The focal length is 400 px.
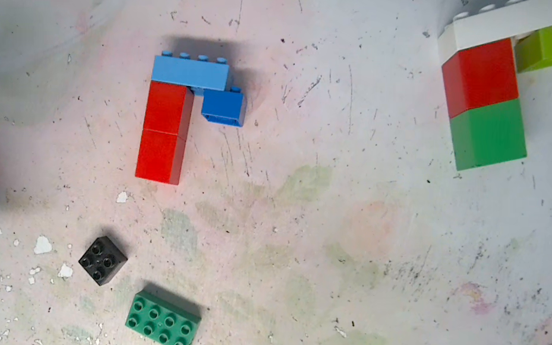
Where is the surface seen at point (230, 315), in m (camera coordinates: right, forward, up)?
(-0.042, 0.360, -0.124)

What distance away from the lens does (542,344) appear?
0.357 metres

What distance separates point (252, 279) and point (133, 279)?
4.55 inches

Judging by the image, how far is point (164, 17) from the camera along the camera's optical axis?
0.382 m

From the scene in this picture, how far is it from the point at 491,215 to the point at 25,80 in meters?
0.434

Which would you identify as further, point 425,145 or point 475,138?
point 425,145

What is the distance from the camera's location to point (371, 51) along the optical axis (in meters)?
0.376

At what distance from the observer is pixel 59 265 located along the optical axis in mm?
365

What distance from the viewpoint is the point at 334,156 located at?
36.9 centimetres

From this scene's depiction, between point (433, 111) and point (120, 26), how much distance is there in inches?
11.02

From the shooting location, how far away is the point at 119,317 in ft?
1.183

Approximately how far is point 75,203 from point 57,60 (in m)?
0.135

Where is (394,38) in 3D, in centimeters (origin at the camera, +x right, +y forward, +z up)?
(8.7, 37.6, 9.5)

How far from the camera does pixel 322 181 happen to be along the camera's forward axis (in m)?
0.368

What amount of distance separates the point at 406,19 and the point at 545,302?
231 millimetres

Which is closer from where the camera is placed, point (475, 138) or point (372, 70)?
point (475, 138)

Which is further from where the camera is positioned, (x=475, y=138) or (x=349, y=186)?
(x=349, y=186)

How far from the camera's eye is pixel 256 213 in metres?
0.366

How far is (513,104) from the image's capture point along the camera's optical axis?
0.338 metres

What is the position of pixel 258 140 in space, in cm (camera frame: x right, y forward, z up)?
(-1.8, 37.1, 2.4)

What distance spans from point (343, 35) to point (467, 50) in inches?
3.51
